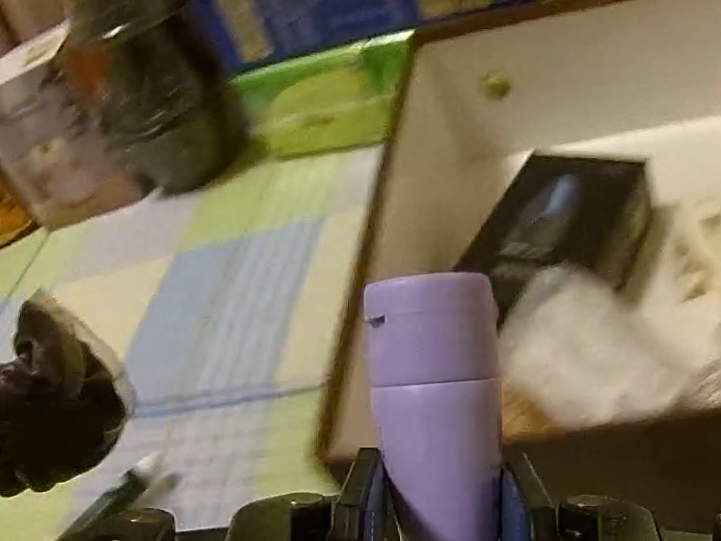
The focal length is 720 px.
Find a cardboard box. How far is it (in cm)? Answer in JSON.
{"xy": [707, 83], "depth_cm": 48.5}
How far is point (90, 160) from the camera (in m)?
0.659
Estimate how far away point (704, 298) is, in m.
0.391
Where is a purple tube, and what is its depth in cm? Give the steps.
Position in the image: (429, 331)
Endpoints: (387, 473), (499, 468)
Span in pixels = sqrt((499 - 387)^2 + (473 - 468)^2) = 112 px
Real span ≈ 2.1 cm
Depth = focal length * real span / span in pixels = 720 * 2.1 / 112 = 13.5 cm
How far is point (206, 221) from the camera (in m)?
0.623
